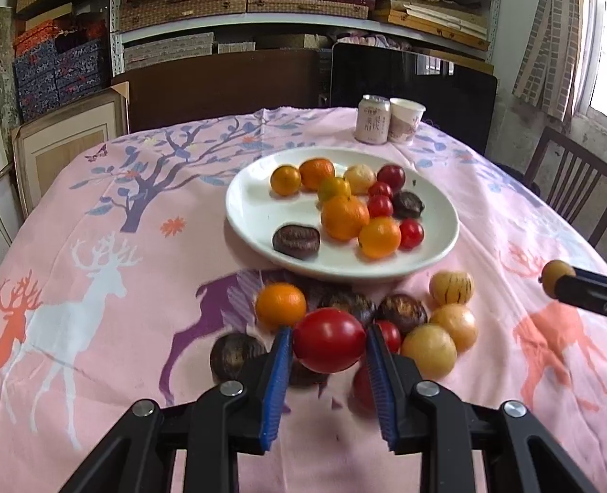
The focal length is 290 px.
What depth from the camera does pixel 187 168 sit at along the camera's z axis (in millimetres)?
425

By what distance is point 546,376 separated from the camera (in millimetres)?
168

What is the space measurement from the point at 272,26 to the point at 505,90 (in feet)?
4.279

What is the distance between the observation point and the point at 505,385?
0.169 m

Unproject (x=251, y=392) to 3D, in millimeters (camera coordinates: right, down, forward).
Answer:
(-16, 43, 78)

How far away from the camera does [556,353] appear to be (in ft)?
0.597

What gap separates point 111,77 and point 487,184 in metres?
1.399

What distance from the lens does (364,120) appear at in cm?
51.7

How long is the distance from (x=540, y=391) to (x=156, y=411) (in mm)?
263

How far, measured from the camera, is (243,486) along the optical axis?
0.418ft

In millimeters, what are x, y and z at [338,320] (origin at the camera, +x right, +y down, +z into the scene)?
(14, 31, 118)

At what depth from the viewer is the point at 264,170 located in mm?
364

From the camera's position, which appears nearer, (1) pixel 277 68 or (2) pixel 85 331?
(2) pixel 85 331

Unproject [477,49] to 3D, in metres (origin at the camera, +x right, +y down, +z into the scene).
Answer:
(0.944, -1.141, 1.165)

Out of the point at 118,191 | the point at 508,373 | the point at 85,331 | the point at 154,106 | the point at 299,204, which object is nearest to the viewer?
the point at 508,373

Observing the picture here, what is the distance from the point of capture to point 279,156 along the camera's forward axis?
38.4 centimetres

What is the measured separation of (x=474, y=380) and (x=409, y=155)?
422mm

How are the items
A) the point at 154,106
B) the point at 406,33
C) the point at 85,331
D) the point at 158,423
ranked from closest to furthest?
the point at 158,423, the point at 85,331, the point at 154,106, the point at 406,33

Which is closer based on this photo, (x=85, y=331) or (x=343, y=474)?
(x=343, y=474)

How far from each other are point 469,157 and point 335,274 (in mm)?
445

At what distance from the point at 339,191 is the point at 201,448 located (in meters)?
0.291

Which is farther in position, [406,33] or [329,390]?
[406,33]

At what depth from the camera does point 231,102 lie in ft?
3.648
